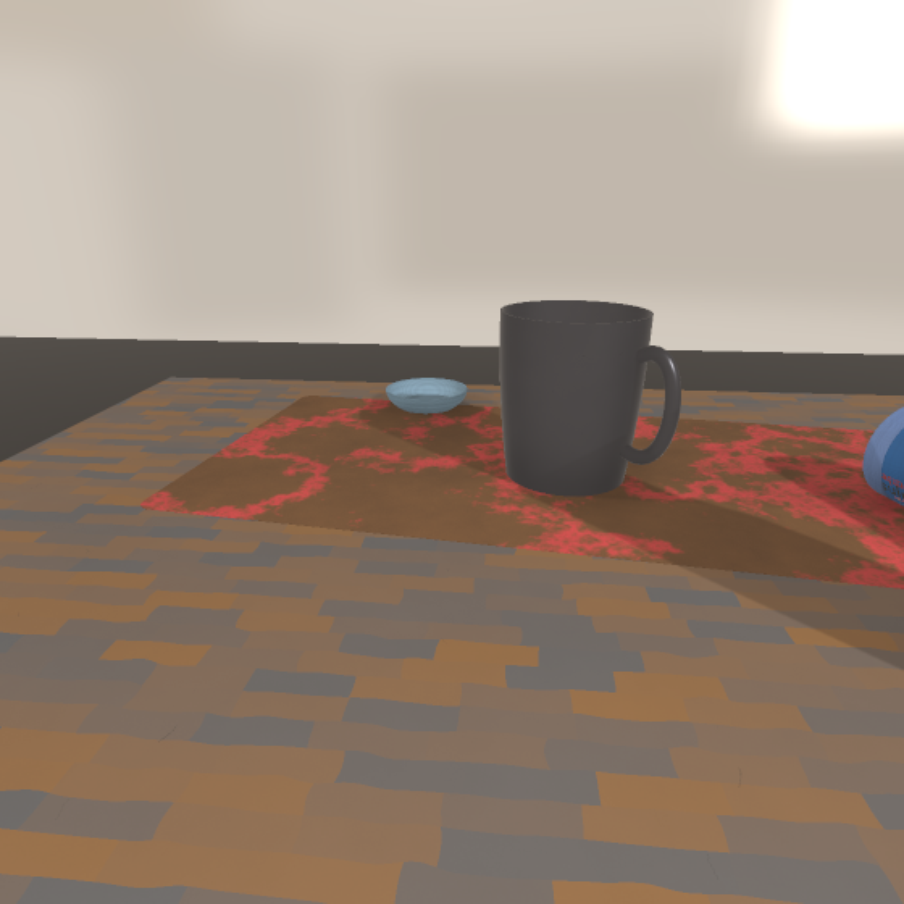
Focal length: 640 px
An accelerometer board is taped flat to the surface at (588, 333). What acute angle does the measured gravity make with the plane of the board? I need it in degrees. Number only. 0
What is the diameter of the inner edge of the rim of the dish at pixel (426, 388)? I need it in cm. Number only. 7.4
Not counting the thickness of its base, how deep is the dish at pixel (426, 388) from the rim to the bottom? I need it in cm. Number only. 1.4
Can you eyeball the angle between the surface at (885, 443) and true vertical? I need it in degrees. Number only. 20
